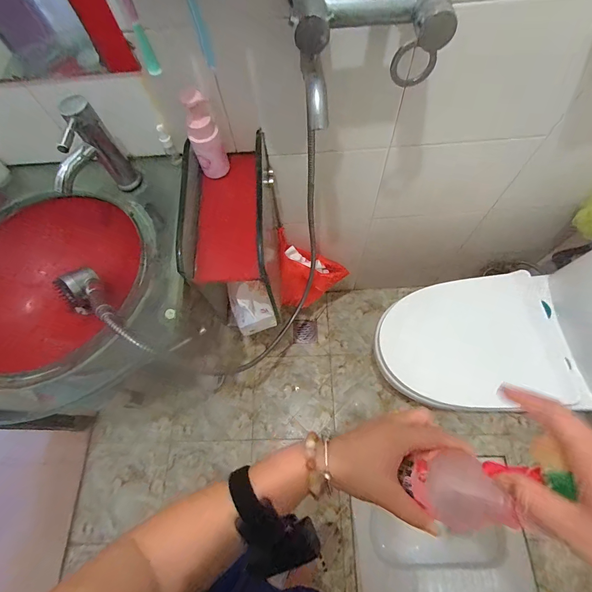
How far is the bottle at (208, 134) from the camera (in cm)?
60.6
